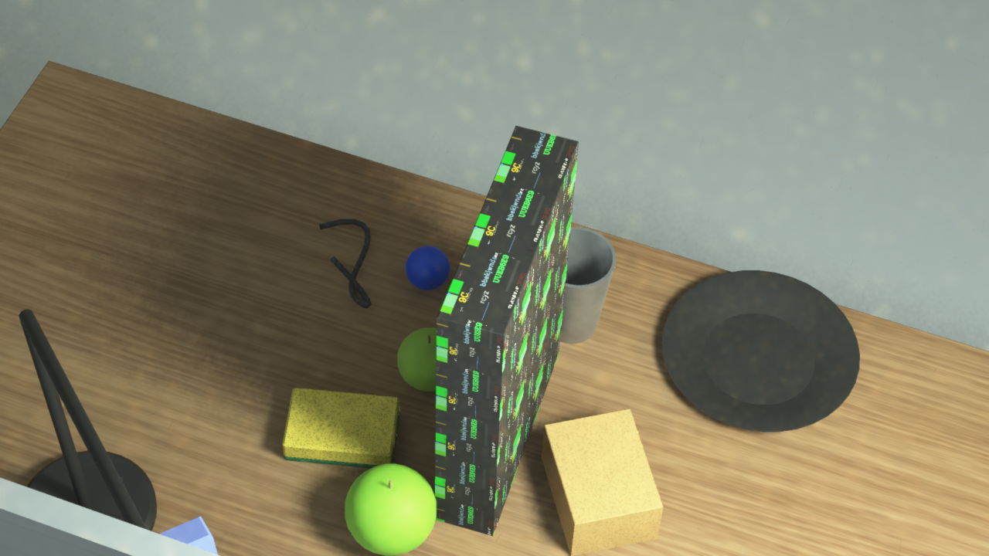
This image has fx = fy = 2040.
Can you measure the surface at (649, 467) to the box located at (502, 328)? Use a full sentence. From the surface at (649, 467) to the box located at (502, 328) it is 0.3 metres.
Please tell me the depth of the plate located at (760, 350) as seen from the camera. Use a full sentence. The range from the camera to the plate located at (760, 350) is 1.9 metres.
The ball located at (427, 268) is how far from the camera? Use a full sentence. The ball located at (427, 268) lies at roughly 1.9 metres from the camera.
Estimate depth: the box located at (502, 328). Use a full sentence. The box located at (502, 328) appears at a camera distance of 1.6 metres.
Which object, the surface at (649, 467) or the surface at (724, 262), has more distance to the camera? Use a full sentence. Depth comparison of the surface at (649, 467) and the surface at (724, 262): the farther is the surface at (724, 262).
